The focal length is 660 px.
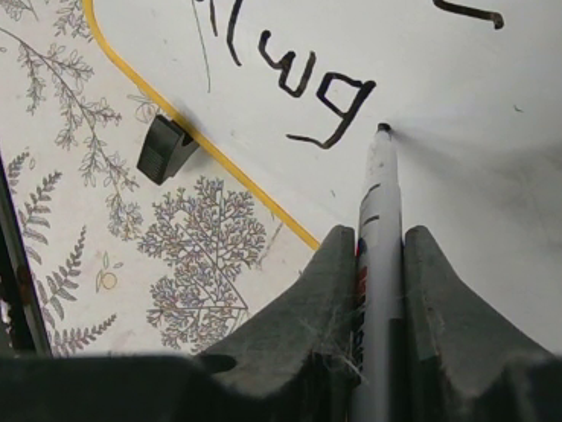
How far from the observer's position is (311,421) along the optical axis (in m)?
0.065

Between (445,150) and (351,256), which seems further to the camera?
(445,150)

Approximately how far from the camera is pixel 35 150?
33.2 cm

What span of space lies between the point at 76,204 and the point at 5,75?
0.244ft

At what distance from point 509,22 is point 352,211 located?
10.3 cm

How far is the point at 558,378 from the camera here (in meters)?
0.032

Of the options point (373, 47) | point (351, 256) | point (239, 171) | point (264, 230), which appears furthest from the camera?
point (264, 230)

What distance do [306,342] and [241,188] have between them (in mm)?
216

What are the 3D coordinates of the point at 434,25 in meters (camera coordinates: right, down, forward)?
(0.038, -0.045, 0.155)

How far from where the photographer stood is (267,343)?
8.5 cm

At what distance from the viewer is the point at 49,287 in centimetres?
33.0

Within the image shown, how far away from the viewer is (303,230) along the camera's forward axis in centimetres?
26.2

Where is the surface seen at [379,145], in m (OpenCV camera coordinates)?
(0.027, -0.018, 0.179)

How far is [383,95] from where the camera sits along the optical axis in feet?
0.601

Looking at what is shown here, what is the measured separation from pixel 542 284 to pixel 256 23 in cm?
11.6

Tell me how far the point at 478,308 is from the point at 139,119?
9.65 inches

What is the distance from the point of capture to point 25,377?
0.037m

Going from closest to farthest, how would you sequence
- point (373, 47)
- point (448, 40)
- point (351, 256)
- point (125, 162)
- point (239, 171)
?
point (351, 256) → point (448, 40) → point (373, 47) → point (239, 171) → point (125, 162)

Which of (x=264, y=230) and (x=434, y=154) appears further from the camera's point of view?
(x=264, y=230)

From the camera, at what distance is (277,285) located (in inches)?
11.56

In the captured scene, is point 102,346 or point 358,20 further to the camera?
point 102,346

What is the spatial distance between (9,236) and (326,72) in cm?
20.7

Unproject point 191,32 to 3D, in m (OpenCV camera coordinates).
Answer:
(-0.031, -0.063, 0.234)
